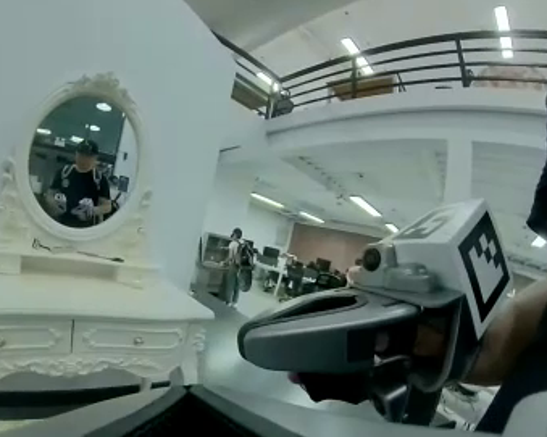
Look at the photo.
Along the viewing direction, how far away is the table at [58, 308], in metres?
~0.432 m
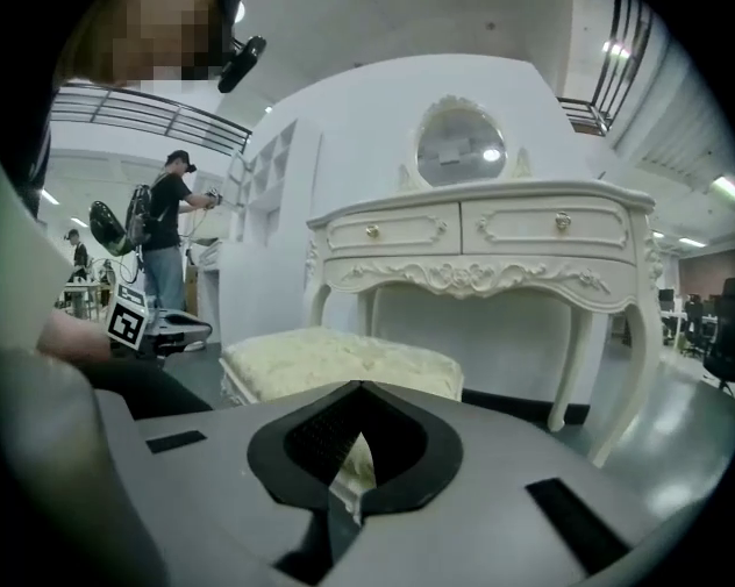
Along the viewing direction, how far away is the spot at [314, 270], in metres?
~0.574 m
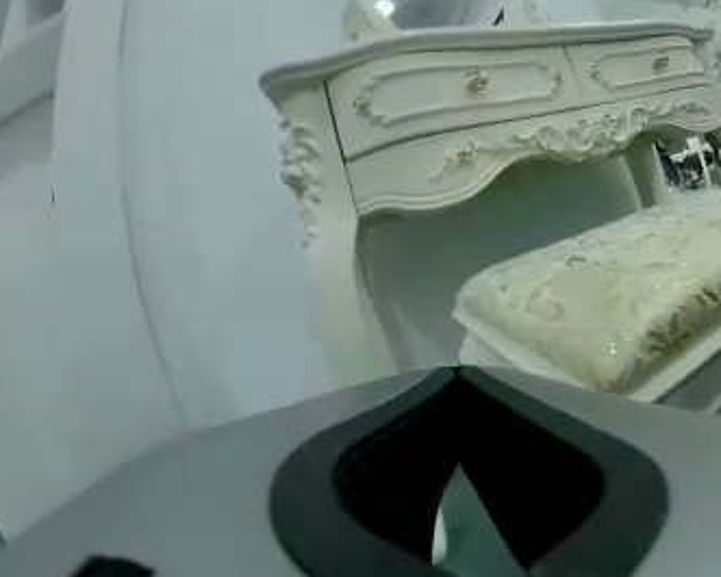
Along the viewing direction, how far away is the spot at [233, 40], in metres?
~0.769 m
